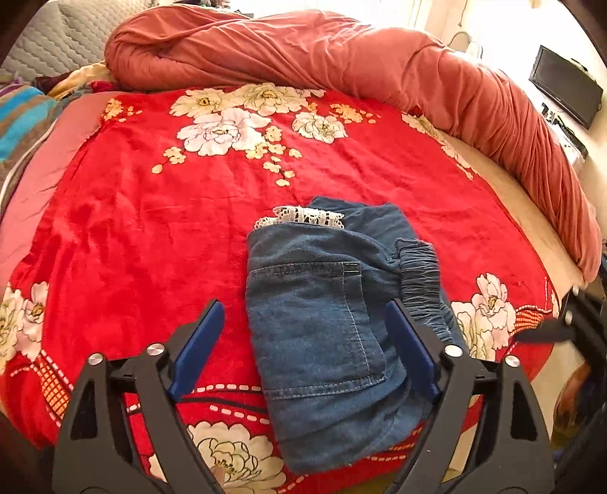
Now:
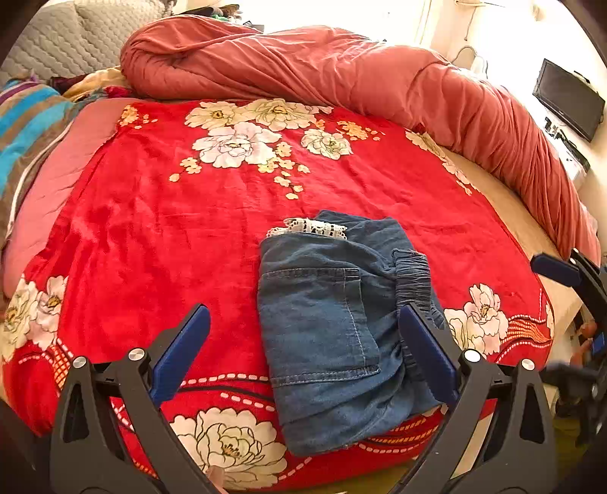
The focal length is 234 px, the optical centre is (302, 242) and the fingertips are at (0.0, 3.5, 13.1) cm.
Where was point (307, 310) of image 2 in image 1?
[302, 312]
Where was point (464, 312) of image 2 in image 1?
[472, 305]
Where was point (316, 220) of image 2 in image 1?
[310, 208]
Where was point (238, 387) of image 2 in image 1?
[228, 399]
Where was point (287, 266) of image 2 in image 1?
[277, 261]
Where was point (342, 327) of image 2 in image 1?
[342, 331]
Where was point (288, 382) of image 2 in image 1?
[283, 396]
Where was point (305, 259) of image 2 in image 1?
[298, 252]
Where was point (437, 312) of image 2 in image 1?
[446, 308]
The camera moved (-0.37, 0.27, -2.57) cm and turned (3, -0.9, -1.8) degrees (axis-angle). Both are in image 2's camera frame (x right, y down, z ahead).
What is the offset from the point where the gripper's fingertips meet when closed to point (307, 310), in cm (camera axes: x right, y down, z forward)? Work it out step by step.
Same point in image 1: (302, 312)
Lens distortion: small
With the camera's turn undone = (302, 312) rotated by (-3, 0.9, 1.8) degrees = (303, 326)
Disparity in y = 326 − 310 = 16 px
Pixels from centre = 326 − 242 = 84 px
Depth = (focal length × move down − pixels from centre × move ahead) / disparity = (234 × 0.27 − 84 × (-2.57)) / 16 = (63.18 − (-215.88)) / 16 = 279.06 / 16 = 17.4 cm
Right of the camera = (x − centre x) × depth / focal length = (307 − 302) × 17.4 / 234 = 0.4 cm
Down from the camera = (y − centre y) × depth / focal length = (310 − 242) × 17.4 / 234 = 5.1 cm
Offset = (right, down, depth) − fingertips = (0.4, 5.1, 17.4) − (0.0, 3.5, 13.1) = (0.4, 1.6, 4.3) cm
If I closed now, would that point be between the fingertips? no
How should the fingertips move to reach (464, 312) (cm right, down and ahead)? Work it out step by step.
Same point in image 1: (472, 305)
Lens distortion: too large to triangulate
Depth by eye ≈ 22.6 cm
Right of the camera ≈ 19.8 cm
Down from the camera ≈ 8.6 cm
Offset = (right, down, depth) − fingertips = (19.8, 8.6, 22.6) − (0.0, 3.5, 13.1) = (19.8, 5.1, 9.5) cm
If I closed now, would that point be between the fingertips? no
